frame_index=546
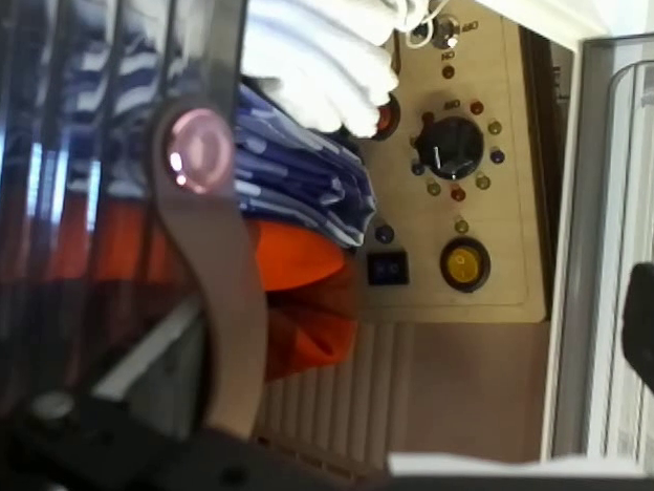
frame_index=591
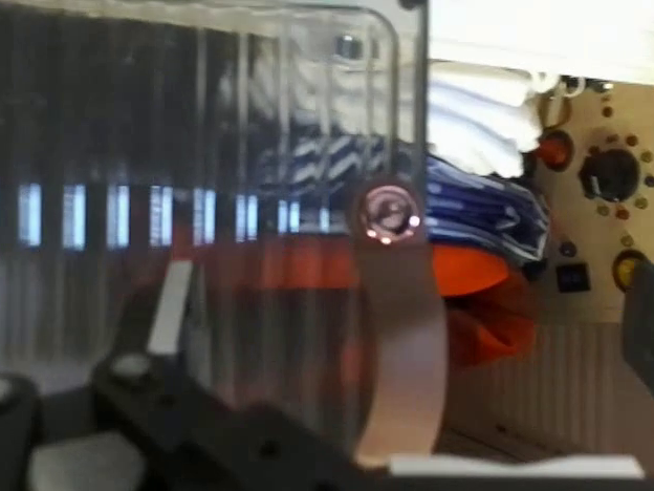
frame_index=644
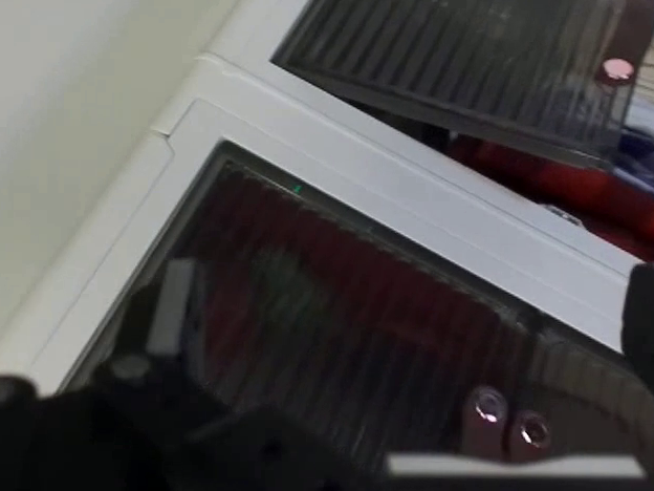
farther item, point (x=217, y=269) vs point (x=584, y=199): point (x=584, y=199)
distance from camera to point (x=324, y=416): 0.381 metres
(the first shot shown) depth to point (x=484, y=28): 0.329 metres
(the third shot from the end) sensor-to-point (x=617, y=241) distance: 0.296 metres
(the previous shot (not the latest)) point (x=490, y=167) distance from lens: 0.386 metres
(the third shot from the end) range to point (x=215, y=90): 0.154 metres
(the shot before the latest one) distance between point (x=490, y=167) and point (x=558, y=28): 0.086 metres
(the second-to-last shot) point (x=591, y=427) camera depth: 0.483 metres
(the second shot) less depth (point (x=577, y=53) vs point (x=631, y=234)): point (x=577, y=53)
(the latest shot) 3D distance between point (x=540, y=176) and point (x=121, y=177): 0.332 metres
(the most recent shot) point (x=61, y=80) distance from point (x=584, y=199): 0.514 metres
